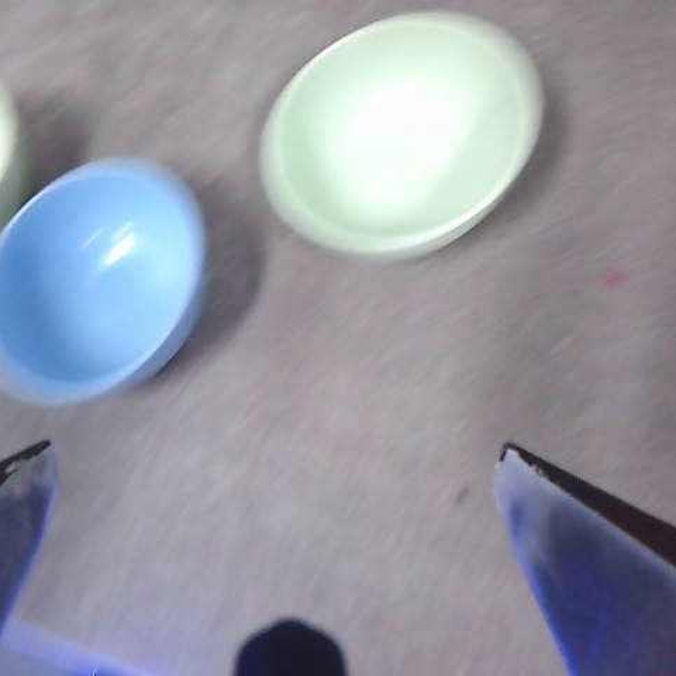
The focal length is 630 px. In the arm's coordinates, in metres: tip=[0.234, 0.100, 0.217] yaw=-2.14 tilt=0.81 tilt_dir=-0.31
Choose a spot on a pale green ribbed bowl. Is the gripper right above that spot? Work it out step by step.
Pale green ribbed bowl: pixel (403, 135)
Where the gripper would land: (382, 545)
Offset right in the picture ≈ 0.028 m
Offset up in the picture ≈ 0.236 m
Picture right, in the arm's axes = (cos(yaw), sin(yaw)) = (cos(-2.14), sin(-2.14)) = (-0.539, -0.842)
Picture up, in the arm's axes = (-sin(yaw), cos(yaw)) = (0.842, -0.539)
Move = offset right · picture right + offset up · picture up = 0.028 · (-0.539, -0.842) + 0.236 · (0.842, -0.539) = (0.184, -0.151) m
Target = tip + move = (0.234, 0.100) + (0.184, -0.151) = (0.418, -0.051) m
Length of the move = √(0.184² + (-0.151)²) = 0.238 m
Lined up (within 0.02 m)? 0.238 ≥ 0.02, so no
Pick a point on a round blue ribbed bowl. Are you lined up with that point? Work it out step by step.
Round blue ribbed bowl: pixel (90, 278)
Where the gripper would land: (382, 545)
Offset right in the picture ≈ -0.181 m
Offset up in the picture ≈ 0.169 m
Picture right, in the arm's axes = (cos(yaw), sin(yaw)) = (cos(-2.14), sin(-2.14)) = (-0.539, -0.842)
Picture up, in the arm's axes = (-sin(yaw), cos(yaw)) = (0.842, -0.539)
Move = offset right · picture right + offset up · picture up = -0.181 · (-0.539, -0.842) + 0.169 · (0.842, -0.539) = (0.240, 0.061) m
Target = tip + move = (0.234, 0.100) + (0.240, 0.061) = (0.474, 0.161) m
Length of the move = √(0.240² + 0.061²) = 0.248 m
Lined up (within 0.02 m)? 0.248 ≥ 0.02, so no
